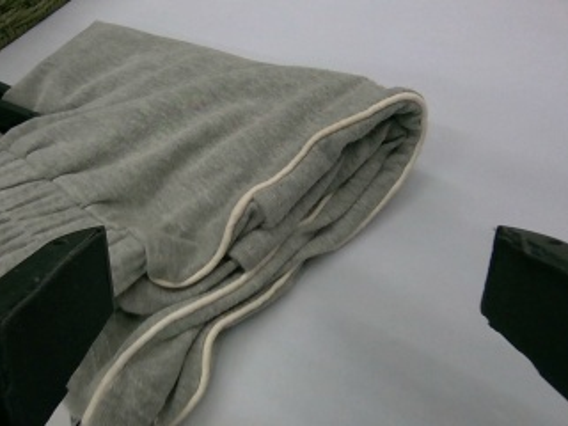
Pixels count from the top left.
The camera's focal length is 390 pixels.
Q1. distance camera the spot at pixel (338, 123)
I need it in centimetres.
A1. 14.5 centimetres

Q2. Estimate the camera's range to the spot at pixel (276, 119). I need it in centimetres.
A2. 17.1 centimetres

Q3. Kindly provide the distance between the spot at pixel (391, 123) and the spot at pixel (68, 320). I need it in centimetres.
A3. 14.0 centimetres

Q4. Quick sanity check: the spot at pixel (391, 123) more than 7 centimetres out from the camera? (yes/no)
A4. yes

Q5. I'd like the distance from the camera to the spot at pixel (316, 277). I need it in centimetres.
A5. 16.4 centimetres

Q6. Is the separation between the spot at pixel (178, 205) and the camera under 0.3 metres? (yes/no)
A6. yes

